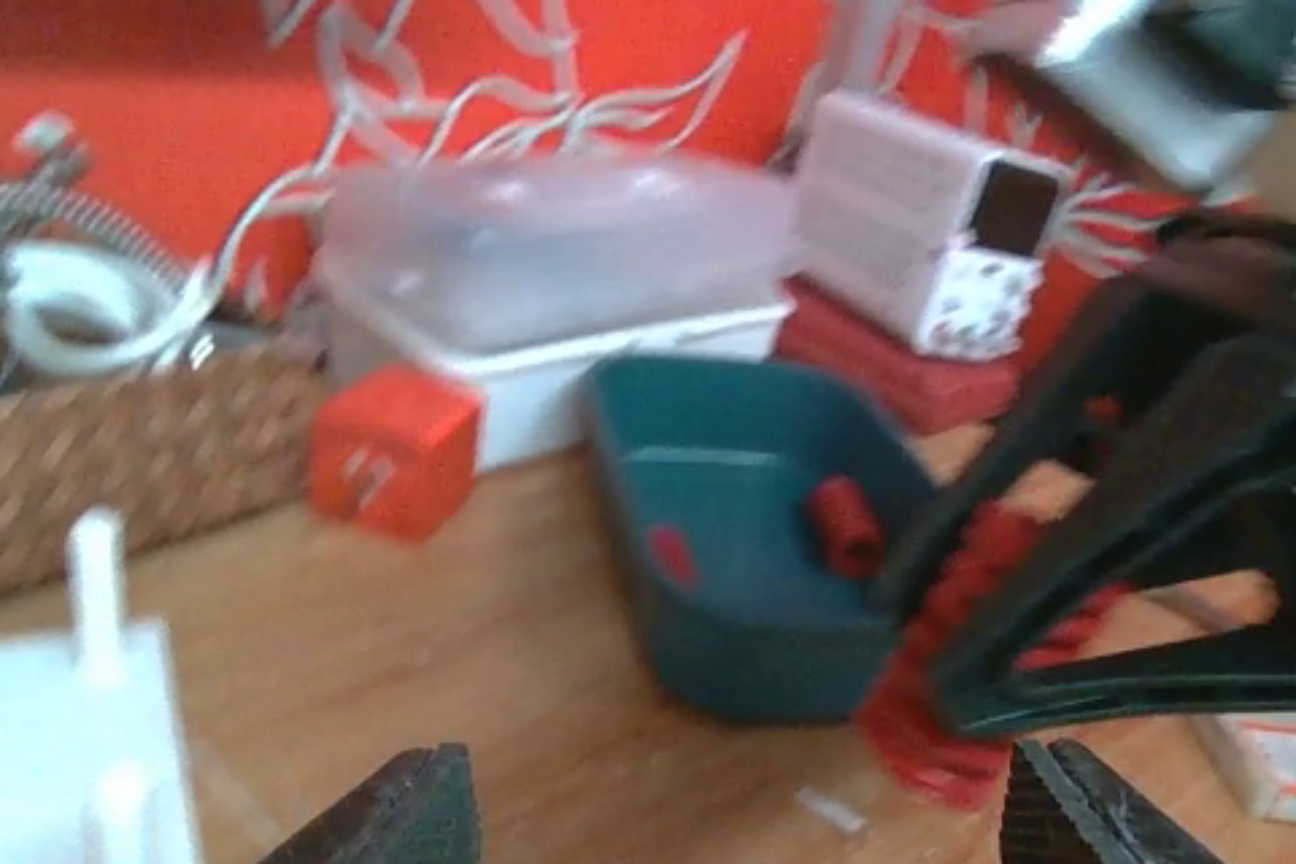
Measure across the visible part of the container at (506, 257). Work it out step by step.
Physical size ~ 26.9 cm
Edges: (339, 263), (789, 243)
Size in pixels = sqrt((789 - 339)**2 + (263 - 243)**2) = 450 px
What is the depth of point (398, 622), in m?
0.448
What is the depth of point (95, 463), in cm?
40.7
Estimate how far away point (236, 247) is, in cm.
61.4
